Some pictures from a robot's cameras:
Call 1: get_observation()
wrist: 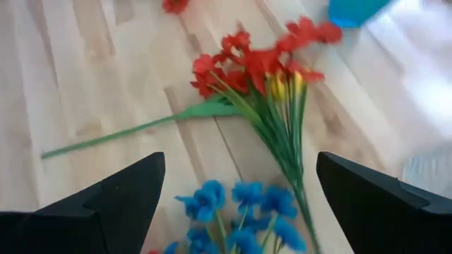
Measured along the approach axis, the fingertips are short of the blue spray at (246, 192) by 85 mm.
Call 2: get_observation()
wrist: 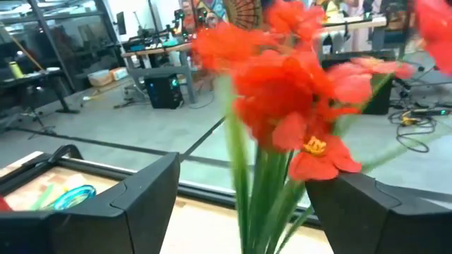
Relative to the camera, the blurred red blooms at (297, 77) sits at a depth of 81 mm.
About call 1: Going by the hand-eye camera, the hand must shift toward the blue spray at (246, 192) down.
